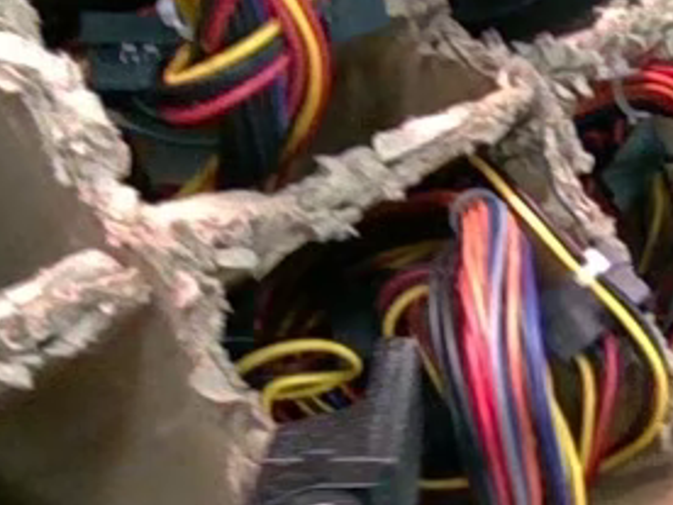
From this vantage point, how far off is the point at (x=140, y=162)?
(1) 7.8 inches
(2) 5.0 inches
(3) 12.0 inches
1
the point at (x=635, y=328) or the point at (x=40, y=135) nearer to camera
(1) the point at (x=635, y=328)
(2) the point at (x=40, y=135)
2
From the camera, how far is the power supply @ (x=525, y=374)?
(1) 3.3 inches
(2) 7.1 inches
2
